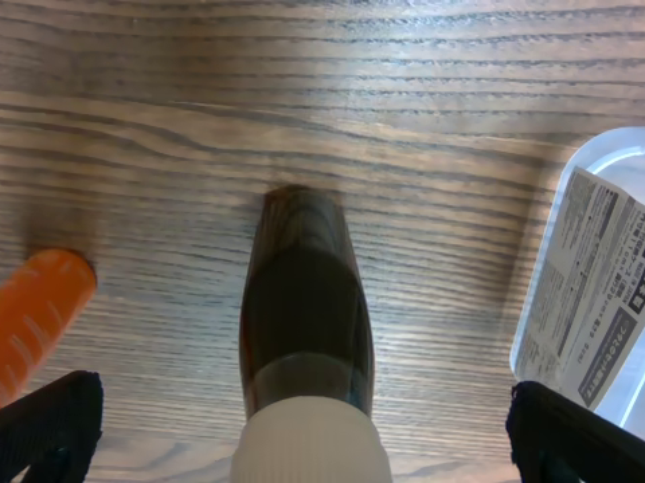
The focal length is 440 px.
[INFO] the surface at (75,428) or the surface at (212,352) farther away: The surface at (212,352)
[INFO] the surface at (410,62) or the surface at (465,436) farther away: The surface at (465,436)
[INFO] the surface at (472,230) or the surface at (578,325) farther away: The surface at (472,230)
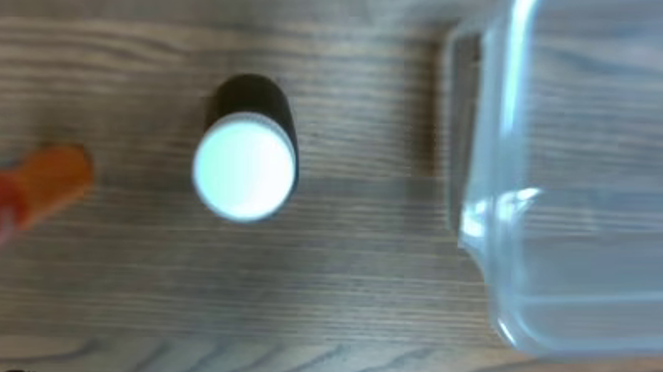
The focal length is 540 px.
[INFO] the surface at (389,165) or the surface at (49,164) farther away: The surface at (389,165)
[INFO] the surface at (227,147) or the surface at (585,5) farther away: The surface at (585,5)
